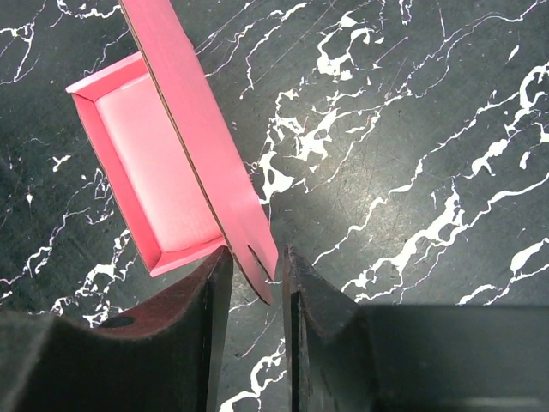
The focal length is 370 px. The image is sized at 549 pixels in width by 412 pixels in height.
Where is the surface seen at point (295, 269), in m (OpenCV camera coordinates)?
(0.006, 0.019, 0.112)

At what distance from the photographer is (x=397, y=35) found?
240 millimetres

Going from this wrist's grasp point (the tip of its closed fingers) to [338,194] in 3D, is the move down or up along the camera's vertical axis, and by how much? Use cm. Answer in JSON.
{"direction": "up", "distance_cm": 2.7}

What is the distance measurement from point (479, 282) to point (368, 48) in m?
0.173

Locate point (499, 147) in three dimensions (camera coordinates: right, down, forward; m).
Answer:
(0.147, -0.038, 0.242)

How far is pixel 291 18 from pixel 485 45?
126 millimetres

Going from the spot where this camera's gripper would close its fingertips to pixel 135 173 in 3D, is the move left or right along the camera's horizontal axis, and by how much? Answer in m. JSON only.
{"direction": "left", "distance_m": 0.086}

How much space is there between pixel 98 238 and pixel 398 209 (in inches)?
8.19

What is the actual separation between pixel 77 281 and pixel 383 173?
0.744 feet

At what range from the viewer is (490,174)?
0.244 meters

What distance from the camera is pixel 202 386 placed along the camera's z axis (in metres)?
0.086

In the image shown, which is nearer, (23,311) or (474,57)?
(474,57)

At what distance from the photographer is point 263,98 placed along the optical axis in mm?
247

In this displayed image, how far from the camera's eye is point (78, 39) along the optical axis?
25.0 centimetres

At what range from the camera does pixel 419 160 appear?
0.804 ft

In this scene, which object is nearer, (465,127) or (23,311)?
(465,127)

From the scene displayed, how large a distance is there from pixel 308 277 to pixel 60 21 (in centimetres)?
25.6

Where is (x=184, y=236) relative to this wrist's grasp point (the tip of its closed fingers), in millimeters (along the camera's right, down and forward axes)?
(-54, 2, 106)

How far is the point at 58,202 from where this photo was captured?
259 millimetres

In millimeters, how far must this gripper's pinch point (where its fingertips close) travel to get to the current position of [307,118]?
128

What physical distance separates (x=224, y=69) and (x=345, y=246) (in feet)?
0.469

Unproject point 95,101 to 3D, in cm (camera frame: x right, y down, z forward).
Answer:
(-12.1, -7.0, 25.0)

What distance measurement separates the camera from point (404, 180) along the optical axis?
247 mm

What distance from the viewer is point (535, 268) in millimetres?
247
